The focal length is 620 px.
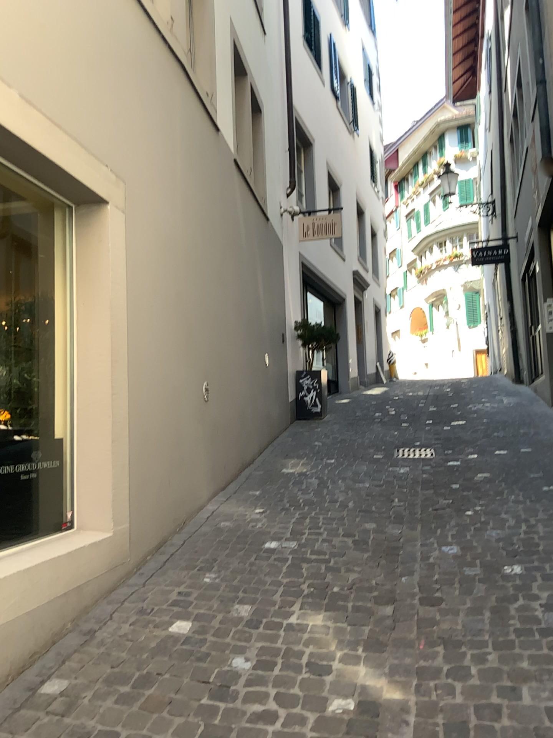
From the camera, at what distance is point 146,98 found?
12.7 ft

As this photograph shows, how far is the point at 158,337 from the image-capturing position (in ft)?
12.7

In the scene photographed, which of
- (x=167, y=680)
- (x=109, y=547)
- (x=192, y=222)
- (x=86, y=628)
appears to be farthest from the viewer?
(x=192, y=222)

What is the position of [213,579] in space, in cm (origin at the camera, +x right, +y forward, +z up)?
(-33, 317, -109)

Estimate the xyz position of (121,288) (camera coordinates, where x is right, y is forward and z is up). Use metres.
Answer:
(-0.84, 3.32, 0.42)

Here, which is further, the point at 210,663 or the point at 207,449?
the point at 207,449

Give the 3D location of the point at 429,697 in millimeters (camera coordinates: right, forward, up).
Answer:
(515, 2092, -1123)

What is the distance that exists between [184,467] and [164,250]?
1453 mm

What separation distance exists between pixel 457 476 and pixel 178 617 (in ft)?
9.25

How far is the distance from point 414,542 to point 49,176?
2779mm

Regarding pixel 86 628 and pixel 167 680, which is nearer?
pixel 167 680

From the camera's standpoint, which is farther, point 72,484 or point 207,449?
point 207,449

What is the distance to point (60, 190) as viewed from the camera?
316 cm

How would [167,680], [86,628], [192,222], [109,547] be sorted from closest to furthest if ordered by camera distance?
[167,680] → [86,628] → [109,547] → [192,222]

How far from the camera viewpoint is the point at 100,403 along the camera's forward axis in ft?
10.6

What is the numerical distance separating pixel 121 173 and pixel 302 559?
2371 mm

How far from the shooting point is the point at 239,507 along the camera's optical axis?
4.46 meters

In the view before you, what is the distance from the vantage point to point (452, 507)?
13.5 ft

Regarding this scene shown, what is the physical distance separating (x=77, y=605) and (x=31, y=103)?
2.20 m

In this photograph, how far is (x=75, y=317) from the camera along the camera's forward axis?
10.7 feet

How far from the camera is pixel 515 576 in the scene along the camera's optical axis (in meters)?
2.91

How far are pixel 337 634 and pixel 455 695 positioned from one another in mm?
591

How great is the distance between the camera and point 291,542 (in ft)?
12.1
